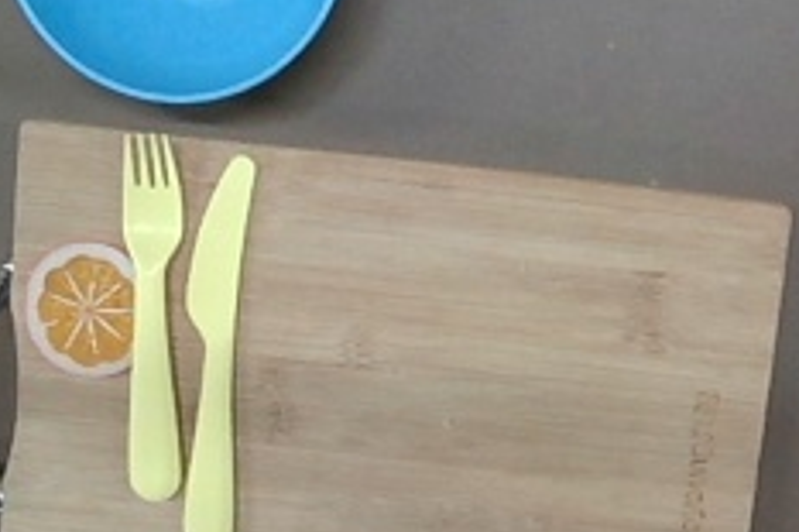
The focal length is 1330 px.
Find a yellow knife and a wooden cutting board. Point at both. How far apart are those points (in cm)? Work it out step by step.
Yellow knife: at (217, 262), depth ≈ 56.3 cm
Wooden cutting board: at (505, 368), depth ≈ 57.4 cm
Offset across the image ≈ 13.0 cm
Depth offset = 57.4 − 56.3 = 1.1 cm
Total distance = √(offset across the image² + depth offset²) = √(13.0² + 1.1²) = 13.0 cm
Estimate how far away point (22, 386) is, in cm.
57.3
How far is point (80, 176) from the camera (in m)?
0.560
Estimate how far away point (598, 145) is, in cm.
57.5
